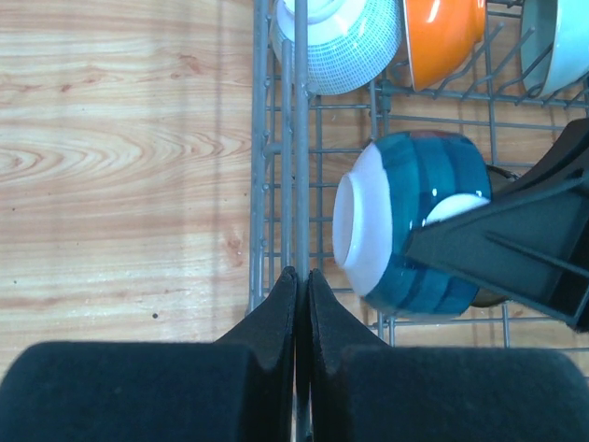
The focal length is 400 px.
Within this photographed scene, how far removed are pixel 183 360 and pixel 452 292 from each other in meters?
0.190

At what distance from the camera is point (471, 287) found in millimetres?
198

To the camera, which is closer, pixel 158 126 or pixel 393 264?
pixel 393 264

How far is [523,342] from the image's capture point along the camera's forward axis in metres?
0.389

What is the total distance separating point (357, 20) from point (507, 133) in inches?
9.09

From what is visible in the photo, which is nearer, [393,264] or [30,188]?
[393,264]

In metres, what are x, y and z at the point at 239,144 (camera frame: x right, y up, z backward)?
(-0.051, 0.072, -0.380)

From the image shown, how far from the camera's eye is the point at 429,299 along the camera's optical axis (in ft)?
0.667

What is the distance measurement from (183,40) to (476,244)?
33.4 centimetres

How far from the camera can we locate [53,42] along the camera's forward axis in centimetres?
37.0

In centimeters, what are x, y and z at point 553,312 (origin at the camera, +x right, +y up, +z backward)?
(11.8, -4.2, -17.8)

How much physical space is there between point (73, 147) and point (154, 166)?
0.235 feet

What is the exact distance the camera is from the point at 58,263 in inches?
13.49

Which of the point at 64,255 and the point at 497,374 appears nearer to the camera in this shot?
the point at 497,374

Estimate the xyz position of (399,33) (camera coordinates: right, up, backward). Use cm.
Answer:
(7.9, 14.2, -30.3)

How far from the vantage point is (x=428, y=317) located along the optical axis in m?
0.213

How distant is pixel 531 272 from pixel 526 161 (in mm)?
283

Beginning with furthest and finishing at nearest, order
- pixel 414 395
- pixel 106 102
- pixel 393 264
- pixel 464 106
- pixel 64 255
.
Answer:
pixel 464 106
pixel 106 102
pixel 64 255
pixel 393 264
pixel 414 395

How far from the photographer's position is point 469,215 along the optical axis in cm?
18.3

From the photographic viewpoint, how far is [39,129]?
357 mm

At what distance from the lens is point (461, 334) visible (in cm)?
38.2

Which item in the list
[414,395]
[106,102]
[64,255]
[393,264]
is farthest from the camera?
[106,102]

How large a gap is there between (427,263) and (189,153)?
25.8 cm
